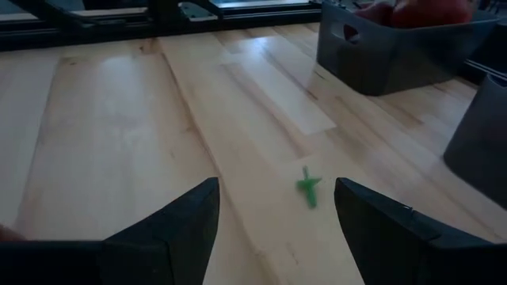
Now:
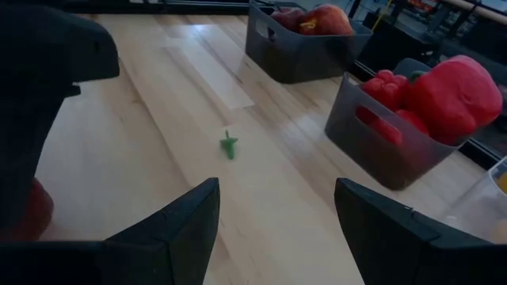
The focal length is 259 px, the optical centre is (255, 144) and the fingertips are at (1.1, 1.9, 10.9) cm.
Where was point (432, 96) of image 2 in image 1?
out of view
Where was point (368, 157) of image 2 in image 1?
out of view
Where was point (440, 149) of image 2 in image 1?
out of view
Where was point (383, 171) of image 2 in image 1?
out of view
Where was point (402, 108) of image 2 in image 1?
out of view
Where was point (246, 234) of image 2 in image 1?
out of view
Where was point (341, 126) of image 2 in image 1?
[475, 154]
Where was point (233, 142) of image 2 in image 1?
[314, 183]
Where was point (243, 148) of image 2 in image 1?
[327, 189]
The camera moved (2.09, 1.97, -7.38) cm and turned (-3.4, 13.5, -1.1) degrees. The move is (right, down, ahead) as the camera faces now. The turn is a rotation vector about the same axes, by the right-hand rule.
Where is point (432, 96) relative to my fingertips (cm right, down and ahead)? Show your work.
Same point in image 1: out of view, so can't triangulate
Depth by eye ≈ 26.9 cm
Right of the camera ≈ 18.6 cm
Down from the camera ≈ -5.1 cm
Offset = (right, down, depth) - fingertips = (18.6, -5.1, 26.9) - (1.1, 1.9, 10.9) = (17.5, -7.0, 16.0) cm
Would the fingertips close on that exact spot? no
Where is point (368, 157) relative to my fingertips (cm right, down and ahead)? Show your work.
Same point in image 1: out of view, so can't triangulate
Depth by eye ≈ 29.4 cm
Right of the camera = (x - centre x) · depth / focal length = (368 - 255) · 29.4 / 259 = 12.8 cm
Down from the camera = (y - centre y) · depth / focal length = (157 - 144) · 29.4 / 259 = 1.5 cm
Offset = (right, down, depth) - fingertips = (12.8, 1.5, 29.4) - (1.1, 1.9, 10.9) = (11.7, -0.4, 18.5) cm
Would the fingertips close on that exact spot? no
